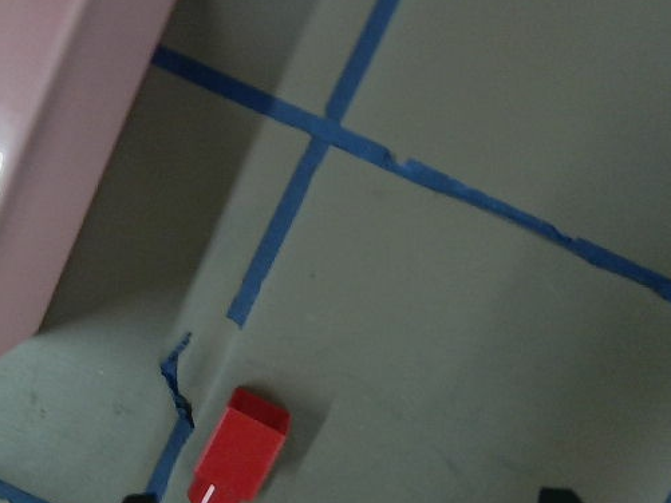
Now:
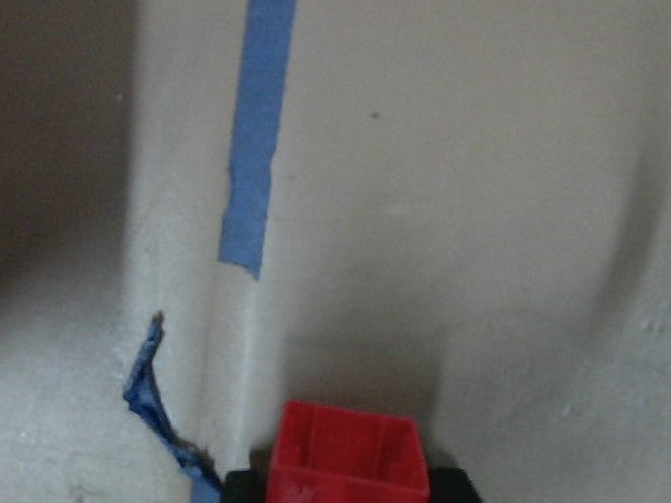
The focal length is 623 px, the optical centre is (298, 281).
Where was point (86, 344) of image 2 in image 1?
[150, 336]
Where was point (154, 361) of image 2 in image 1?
[180, 353]
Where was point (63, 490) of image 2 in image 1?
[111, 405]
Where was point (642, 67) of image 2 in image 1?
[422, 288]
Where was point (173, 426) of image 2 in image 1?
[178, 387]
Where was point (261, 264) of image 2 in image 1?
[244, 323]
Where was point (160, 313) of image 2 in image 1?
[190, 332]
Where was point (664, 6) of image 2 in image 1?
[435, 267]
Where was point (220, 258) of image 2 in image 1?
[227, 315]
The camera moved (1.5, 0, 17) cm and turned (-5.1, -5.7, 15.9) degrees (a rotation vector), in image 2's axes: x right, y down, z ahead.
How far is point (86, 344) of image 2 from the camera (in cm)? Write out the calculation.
Same point in image 1: (150, 336)
Lens distortion: small
Without the rotation = (150, 336) rotated by (5.1, 5.7, -15.9) degrees = (227, 310)
Disparity in x = 227 − 86 = 141 px
Pixels from centre = 227 − 298 = -71 px
Depth = (focal length × move right − pixels from centre × move ahead) ÷ disparity = (623 × 1.5 − (-71) × 17) ÷ 141 = (934.5 − (-1207)) ÷ 141 = 2141.5 ÷ 141 = 15.2 cm
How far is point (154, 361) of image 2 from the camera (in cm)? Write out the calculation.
Same point in image 1: (180, 353)
Lens distortion: small
Without the rotation = (180, 353) rotated by (5.1, 5.7, -15.9) degrees = (259, 318)
Disparity in x = 259 − 154 = 105 px
Pixels from centre = 259 − 298 = -39 px
Depth = (focal length × move right − pixels from centre × move ahead) ÷ disparity = (623 × 1.5 − (-39) × 17) ÷ 105 = (934.5 − (-663)) ÷ 105 = 1597.5 ÷ 105 = 15.2 cm
